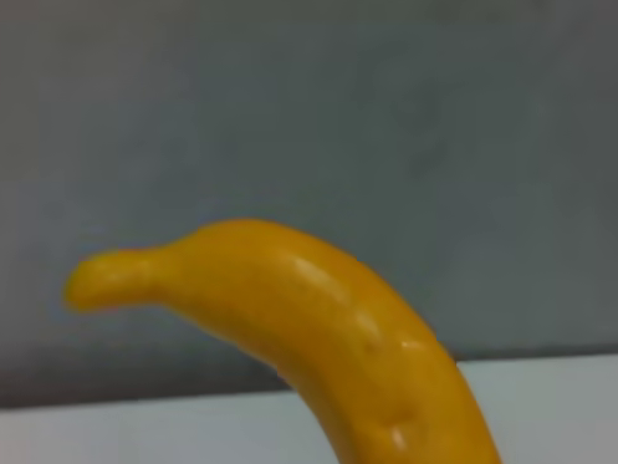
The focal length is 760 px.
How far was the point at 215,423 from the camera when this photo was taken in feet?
1.848

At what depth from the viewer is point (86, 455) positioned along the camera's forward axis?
20.08 inches

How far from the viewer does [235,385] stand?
2.104ft

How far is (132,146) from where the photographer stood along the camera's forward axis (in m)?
0.500

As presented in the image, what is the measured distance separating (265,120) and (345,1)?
0.303ft

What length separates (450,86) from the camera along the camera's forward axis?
55.3 centimetres

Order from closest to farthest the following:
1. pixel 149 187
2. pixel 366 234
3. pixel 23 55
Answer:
pixel 23 55, pixel 149 187, pixel 366 234

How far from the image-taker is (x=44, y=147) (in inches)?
18.96

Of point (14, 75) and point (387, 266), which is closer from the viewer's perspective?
point (14, 75)

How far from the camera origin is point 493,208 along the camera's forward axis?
0.629 m

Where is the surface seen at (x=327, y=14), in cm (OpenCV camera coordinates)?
(1.2, -14.1, 49.5)

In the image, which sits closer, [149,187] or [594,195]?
[149,187]

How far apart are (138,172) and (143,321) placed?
12.9cm

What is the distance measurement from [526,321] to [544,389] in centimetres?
6.4

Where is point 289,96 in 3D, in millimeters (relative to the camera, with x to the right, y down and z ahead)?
(-14, -92, 518)

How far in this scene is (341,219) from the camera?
1.926 ft

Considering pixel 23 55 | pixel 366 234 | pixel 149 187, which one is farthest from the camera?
pixel 366 234

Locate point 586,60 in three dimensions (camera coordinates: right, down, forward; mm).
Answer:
(203, -126, 577)

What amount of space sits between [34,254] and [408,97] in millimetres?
285

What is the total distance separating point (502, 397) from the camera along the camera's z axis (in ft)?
2.209

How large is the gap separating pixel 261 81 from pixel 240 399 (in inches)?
9.81

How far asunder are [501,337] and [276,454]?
0.274m
